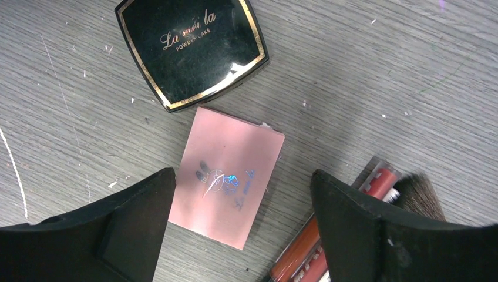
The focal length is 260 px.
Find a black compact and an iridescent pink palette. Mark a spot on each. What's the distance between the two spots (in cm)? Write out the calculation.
Black compact: at (194, 39), depth ≈ 12.8 cm
Iridescent pink palette: at (232, 149), depth ≈ 14.4 cm
Gap across the image ≈ 5.9 cm
Depth gap = 14.4 − 12.8 = 1.6 cm
Straight-line distance = √(gap across the image² + depth gap²) = √(5.9² + 1.6²) = 6.1 cm
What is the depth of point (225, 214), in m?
0.15
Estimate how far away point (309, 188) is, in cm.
15.3
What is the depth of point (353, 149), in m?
0.15
